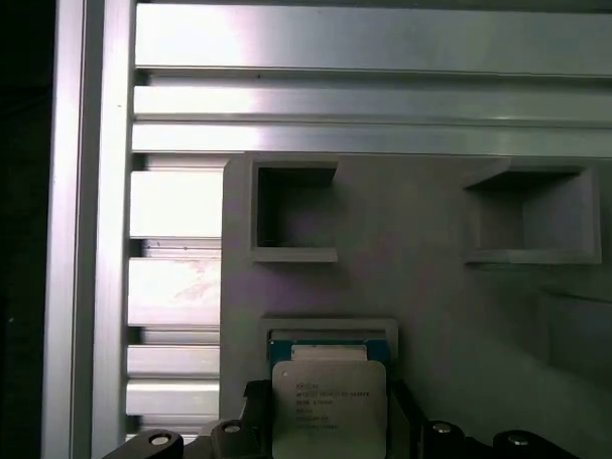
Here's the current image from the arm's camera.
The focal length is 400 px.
**Compute the depth of the spot at pixel 429,58 in camera coordinates.**
19.0 cm

**Okay, the spot at pixel 545,181 versus the spot at pixel 105,233: which one's closer to the camera?**
the spot at pixel 545,181

**From this vantage point, how far off is the spot at pixel 142,442?**
10.1 cm

